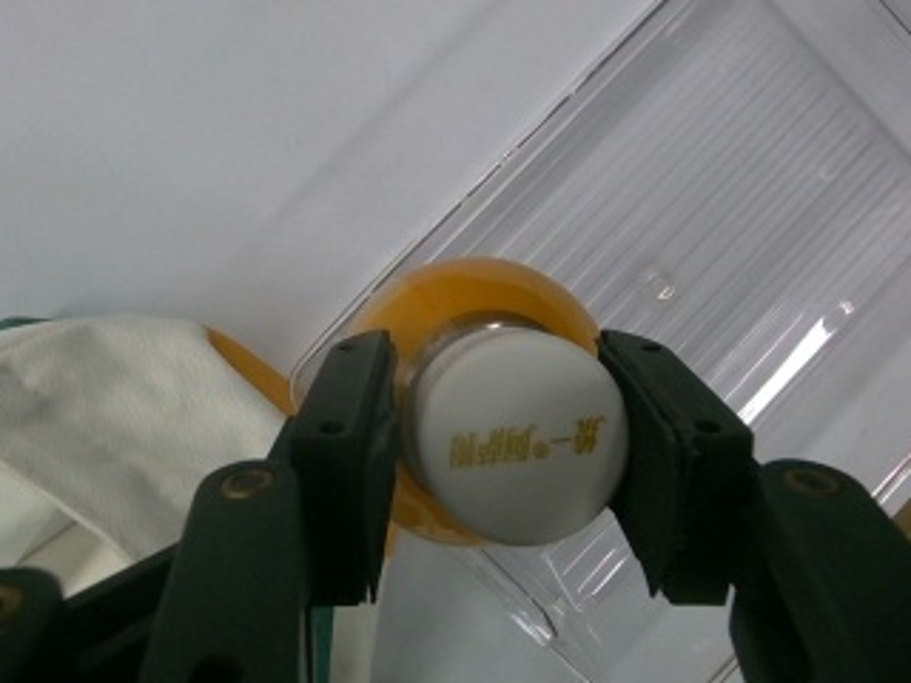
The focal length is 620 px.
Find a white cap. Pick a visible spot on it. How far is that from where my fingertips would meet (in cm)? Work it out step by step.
Where the fingertips would meet: at (488, 382), depth: about 11.4 cm
White cap: at (516, 405), depth: about 8.8 cm
Forward = object depth - fingertip depth = 8.8 - 11.4 = -2.6 cm
Right of the fingertips: about 0.2 cm
Down from the fingertips: about 0.2 cm
Straight-line distance = sqrt(forward^2 + right^2 + down^2) = sqrt((-2.6)^2 + 0.2^2 + 0.2^2) = 2.6 cm
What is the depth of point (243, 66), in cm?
24.2
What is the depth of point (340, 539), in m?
0.075
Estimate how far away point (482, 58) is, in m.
0.252
